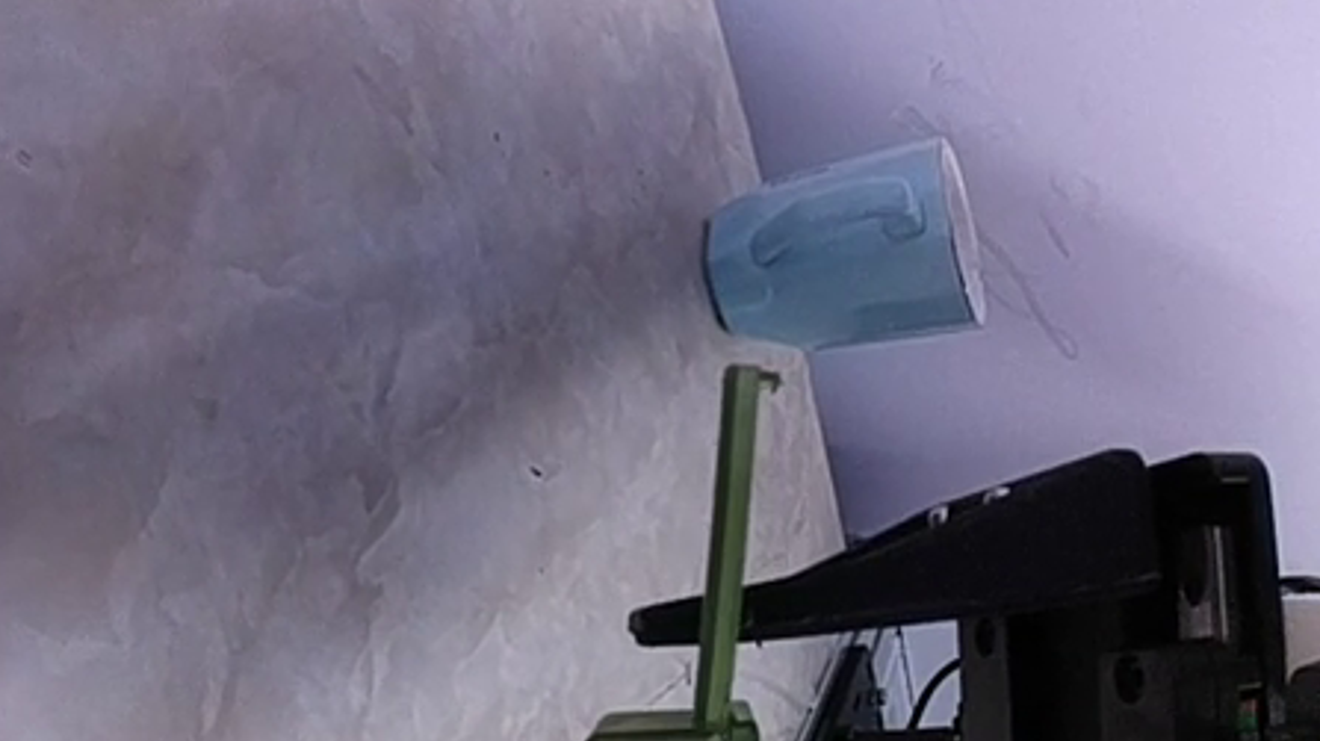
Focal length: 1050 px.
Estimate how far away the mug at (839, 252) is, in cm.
44.5
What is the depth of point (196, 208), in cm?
19.6
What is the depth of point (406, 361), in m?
0.26
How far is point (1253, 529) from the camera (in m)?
0.15
